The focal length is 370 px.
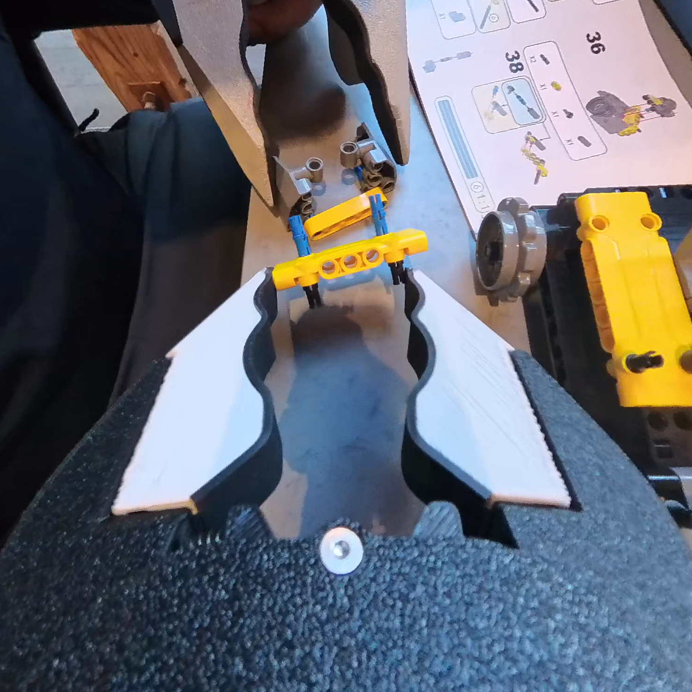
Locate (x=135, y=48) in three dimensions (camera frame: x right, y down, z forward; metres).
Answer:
(-0.439, -0.626, 0.721)

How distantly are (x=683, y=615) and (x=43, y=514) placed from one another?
93mm

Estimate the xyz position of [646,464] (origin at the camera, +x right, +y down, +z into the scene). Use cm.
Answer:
(9.1, 3.4, 11.8)

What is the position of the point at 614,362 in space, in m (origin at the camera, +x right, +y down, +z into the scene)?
(0.083, 0.004, 0.117)

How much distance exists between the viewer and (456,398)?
0.083 meters

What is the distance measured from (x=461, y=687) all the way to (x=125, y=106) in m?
1.149

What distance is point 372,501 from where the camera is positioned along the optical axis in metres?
0.147

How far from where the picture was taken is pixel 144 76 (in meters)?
0.776

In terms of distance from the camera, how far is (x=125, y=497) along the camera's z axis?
64 mm

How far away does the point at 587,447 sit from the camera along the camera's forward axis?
0.241 feet

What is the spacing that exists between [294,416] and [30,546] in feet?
0.329

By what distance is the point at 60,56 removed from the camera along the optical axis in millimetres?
1088

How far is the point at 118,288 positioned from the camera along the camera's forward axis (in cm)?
25.7

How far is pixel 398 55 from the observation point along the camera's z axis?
14.2 centimetres

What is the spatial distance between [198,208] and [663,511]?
29.7cm

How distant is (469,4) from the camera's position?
18.3 centimetres
